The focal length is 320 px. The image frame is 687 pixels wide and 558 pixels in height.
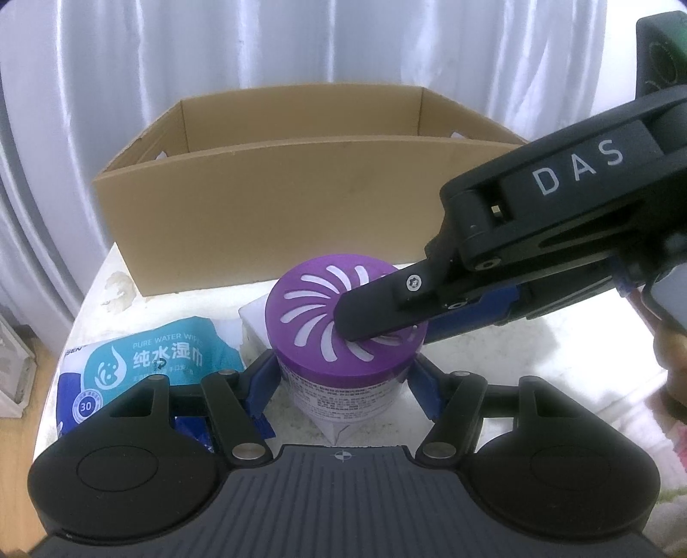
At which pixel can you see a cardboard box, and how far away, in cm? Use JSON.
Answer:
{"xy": [279, 188], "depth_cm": 20.9}

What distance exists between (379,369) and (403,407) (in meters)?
0.089

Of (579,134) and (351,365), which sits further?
(351,365)

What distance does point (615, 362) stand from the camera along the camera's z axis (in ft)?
0.638

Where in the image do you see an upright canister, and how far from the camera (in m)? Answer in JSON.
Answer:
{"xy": [309, 358], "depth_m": 0.103}

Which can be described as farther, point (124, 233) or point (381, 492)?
point (124, 233)

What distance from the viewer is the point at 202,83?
0.419 m

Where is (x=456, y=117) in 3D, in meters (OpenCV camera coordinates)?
(0.135, -0.204, 0.342)

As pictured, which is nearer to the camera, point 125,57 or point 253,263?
point 253,263

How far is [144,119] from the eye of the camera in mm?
479

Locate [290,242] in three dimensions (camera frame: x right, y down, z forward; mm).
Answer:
(-45, -30, 241)

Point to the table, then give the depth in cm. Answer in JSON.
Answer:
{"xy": [536, 343], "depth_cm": 21.5}

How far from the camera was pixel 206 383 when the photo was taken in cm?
8.9

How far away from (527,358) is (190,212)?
26.8cm

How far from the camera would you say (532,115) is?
601mm

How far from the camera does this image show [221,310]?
237mm

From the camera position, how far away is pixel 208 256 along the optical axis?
0.233 m

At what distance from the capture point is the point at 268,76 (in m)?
0.447

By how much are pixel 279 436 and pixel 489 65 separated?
2.354 ft

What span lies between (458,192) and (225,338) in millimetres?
201
